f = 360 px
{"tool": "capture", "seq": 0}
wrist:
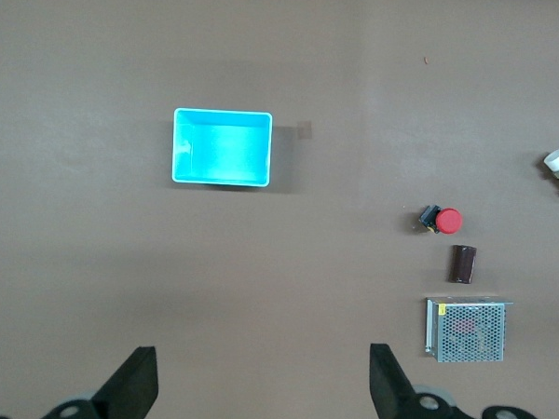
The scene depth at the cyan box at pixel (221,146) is 601mm.
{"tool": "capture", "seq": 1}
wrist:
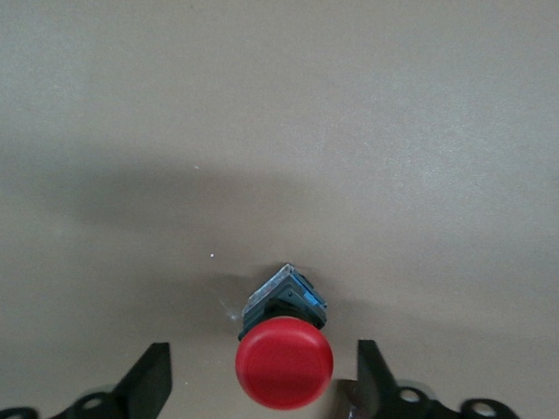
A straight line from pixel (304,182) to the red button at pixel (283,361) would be 99mm long.
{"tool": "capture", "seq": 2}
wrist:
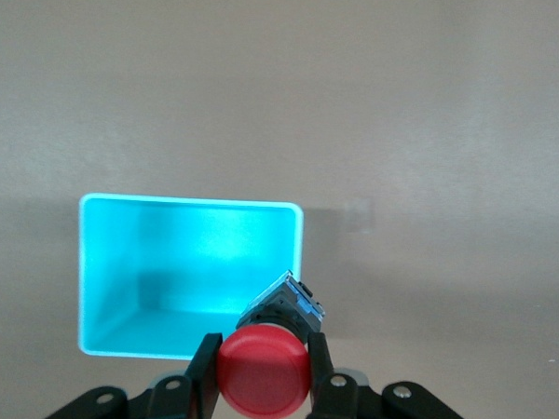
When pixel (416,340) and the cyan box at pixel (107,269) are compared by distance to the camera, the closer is the cyan box at pixel (107,269).
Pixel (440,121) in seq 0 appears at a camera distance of 592mm.
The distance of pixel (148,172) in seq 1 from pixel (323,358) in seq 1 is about 135mm.
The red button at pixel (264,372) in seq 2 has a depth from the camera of 131mm.
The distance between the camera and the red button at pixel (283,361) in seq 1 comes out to 137mm.
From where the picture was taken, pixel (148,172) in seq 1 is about 202mm away.
